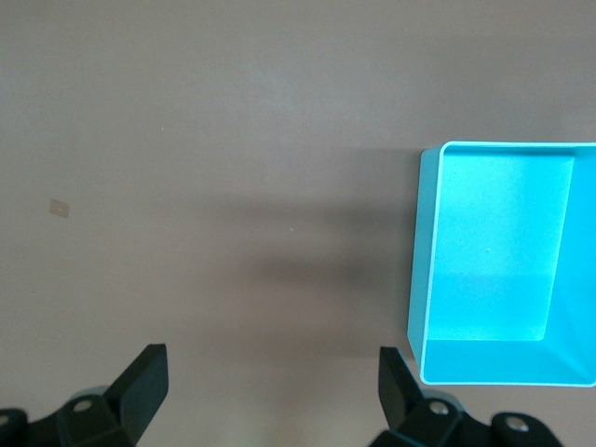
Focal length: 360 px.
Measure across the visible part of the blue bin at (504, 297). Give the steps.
Physical size ≈ 32.9 cm
Edge pixels: (501, 383), (504, 142)
Apparent size = √((504 - 501)² + (383 - 142)²) = 241 px
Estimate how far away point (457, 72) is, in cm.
49.8
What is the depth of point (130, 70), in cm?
50.4
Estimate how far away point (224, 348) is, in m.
0.59
